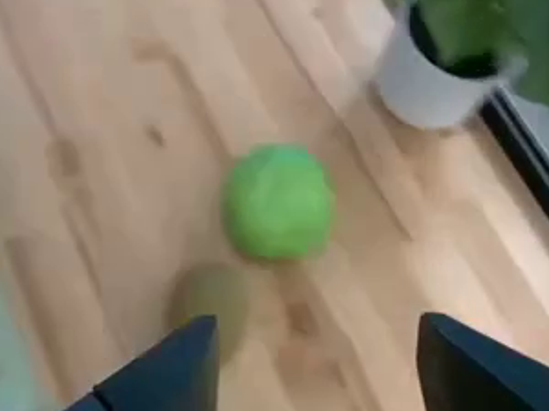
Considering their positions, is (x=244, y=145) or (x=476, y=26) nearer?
(x=476, y=26)

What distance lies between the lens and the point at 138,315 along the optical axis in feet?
1.305

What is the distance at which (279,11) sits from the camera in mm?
545

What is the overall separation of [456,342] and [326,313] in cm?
33.9

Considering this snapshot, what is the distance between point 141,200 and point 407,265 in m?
0.206

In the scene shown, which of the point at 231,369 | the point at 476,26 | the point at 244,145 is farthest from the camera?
the point at 244,145

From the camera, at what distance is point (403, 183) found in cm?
48.8

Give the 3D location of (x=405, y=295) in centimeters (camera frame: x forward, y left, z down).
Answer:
(44.4, -9.8, 6.7)

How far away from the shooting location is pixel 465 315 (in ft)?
1.466

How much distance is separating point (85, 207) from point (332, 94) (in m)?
0.226

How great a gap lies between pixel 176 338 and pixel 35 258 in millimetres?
342

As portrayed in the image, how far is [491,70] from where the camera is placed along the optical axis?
443 mm

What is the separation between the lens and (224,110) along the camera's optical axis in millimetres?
485

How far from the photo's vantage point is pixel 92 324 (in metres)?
0.389

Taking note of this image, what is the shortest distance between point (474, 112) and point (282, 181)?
242mm

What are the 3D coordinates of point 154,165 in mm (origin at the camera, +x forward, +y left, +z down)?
(451, 90, -30)

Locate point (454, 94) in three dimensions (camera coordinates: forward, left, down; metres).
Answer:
(0.454, -0.136, -0.083)

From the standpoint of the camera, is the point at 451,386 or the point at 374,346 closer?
the point at 451,386

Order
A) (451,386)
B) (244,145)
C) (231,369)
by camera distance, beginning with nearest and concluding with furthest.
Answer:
(451,386)
(231,369)
(244,145)

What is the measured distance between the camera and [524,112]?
52.8 centimetres

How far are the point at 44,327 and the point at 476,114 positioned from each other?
0.397m

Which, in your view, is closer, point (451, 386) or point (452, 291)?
point (451, 386)

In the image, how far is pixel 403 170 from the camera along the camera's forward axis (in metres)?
0.494
